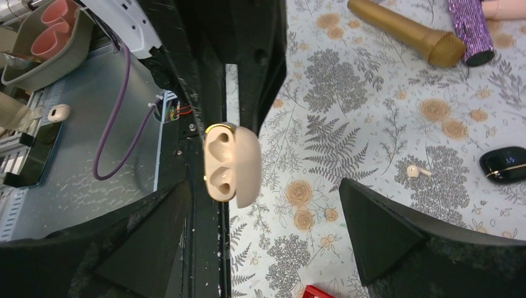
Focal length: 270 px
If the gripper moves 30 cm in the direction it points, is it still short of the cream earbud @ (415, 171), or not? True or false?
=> false
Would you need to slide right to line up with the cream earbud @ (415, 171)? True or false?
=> true
